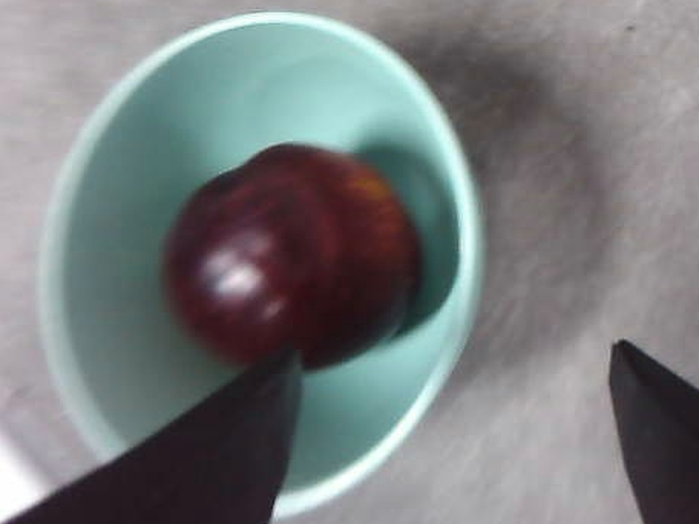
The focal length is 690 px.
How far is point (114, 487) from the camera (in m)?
0.08
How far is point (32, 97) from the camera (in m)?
0.27
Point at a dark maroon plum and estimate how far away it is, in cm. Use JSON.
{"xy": [295, 248], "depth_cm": 16.3}
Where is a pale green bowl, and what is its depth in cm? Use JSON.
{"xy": [247, 83], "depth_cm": 19.2}
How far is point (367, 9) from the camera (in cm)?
23.0
